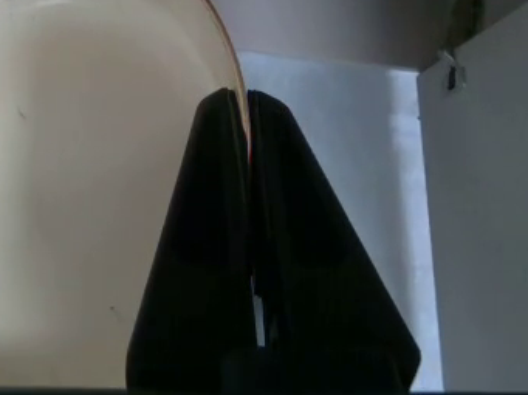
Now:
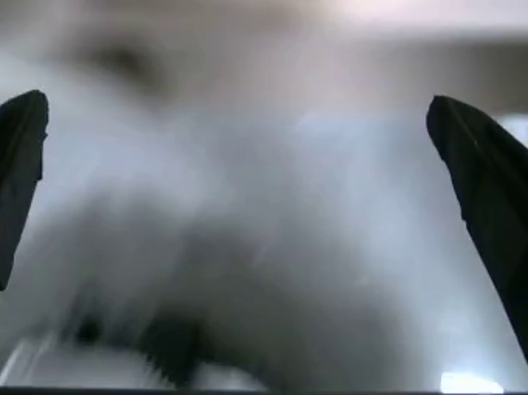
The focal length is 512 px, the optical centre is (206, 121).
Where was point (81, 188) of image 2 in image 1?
hidden
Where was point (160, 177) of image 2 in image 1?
hidden
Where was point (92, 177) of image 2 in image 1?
hidden
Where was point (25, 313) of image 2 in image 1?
out of view
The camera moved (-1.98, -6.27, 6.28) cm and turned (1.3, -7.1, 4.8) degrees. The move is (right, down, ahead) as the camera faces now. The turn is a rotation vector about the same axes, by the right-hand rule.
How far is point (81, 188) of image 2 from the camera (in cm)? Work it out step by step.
Match in image 1: hidden, so can't triangulate
Estimated depth: about 74.1 cm
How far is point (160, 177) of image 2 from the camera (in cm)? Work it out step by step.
Match in image 1: hidden, so can't triangulate
Estimated depth: about 71.4 cm
